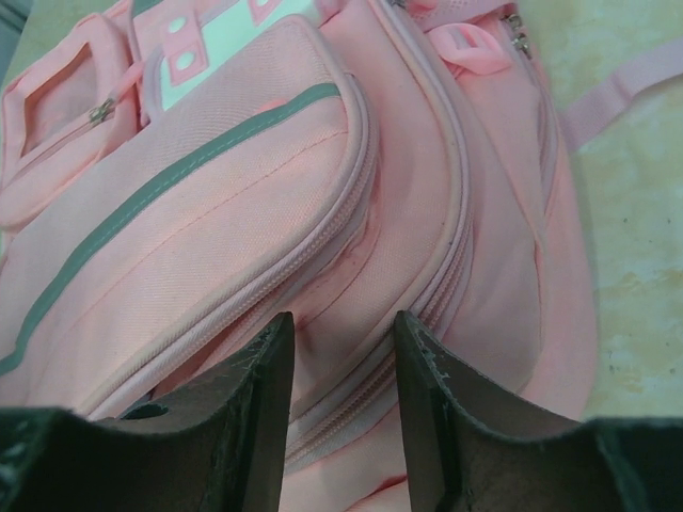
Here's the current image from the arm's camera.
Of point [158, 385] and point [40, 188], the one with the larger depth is point [40, 188].
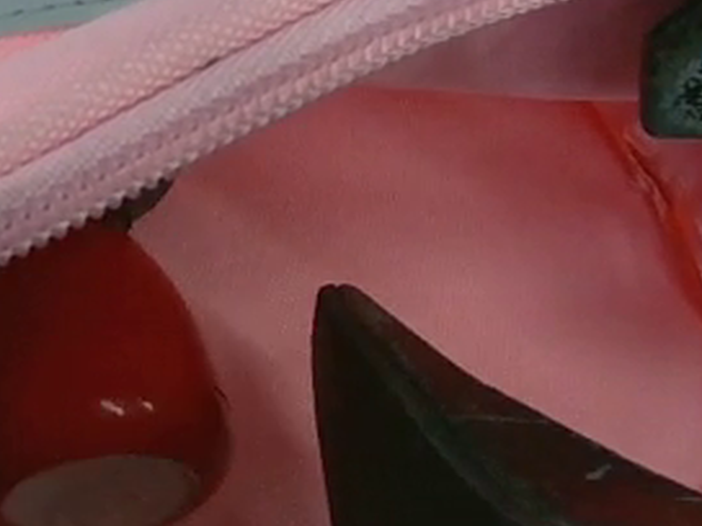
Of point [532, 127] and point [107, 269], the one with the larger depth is point [532, 127].
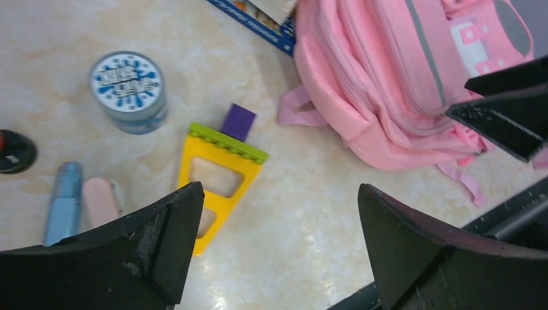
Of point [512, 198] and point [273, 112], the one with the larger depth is point [512, 198].
